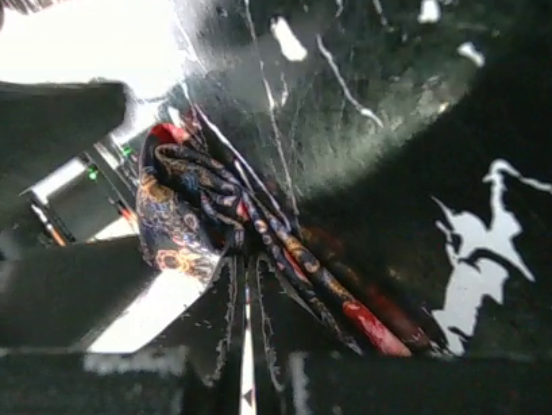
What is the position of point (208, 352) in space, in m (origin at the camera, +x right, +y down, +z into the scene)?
(-0.010, 0.022, 0.079)

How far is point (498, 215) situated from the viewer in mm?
59

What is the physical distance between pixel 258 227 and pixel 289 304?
0.041 meters

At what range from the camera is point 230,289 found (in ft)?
0.361

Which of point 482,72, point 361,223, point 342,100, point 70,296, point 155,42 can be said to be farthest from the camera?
point 70,296

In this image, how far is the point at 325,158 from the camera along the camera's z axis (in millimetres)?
87

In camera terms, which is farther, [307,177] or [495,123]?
[307,177]

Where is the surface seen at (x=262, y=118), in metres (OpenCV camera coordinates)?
(-0.003, -0.017, 0.099)

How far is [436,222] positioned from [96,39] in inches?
6.10

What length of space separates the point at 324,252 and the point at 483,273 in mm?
53

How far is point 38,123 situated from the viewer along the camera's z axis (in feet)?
0.375

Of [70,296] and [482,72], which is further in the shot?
[70,296]

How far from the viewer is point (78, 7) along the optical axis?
176 mm

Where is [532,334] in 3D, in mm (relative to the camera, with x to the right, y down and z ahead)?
(32, 16, 68)

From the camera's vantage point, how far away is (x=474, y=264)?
0.228 ft

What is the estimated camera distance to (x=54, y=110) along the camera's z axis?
11.7 cm

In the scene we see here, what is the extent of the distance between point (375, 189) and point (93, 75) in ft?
0.646

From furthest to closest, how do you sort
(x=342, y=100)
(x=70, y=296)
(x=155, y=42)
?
(x=70, y=296), (x=155, y=42), (x=342, y=100)

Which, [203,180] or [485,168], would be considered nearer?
[485,168]

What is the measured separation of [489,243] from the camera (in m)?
0.064

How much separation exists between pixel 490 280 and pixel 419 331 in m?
0.035

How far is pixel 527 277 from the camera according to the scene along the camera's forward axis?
0.062 meters

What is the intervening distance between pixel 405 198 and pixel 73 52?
221 millimetres
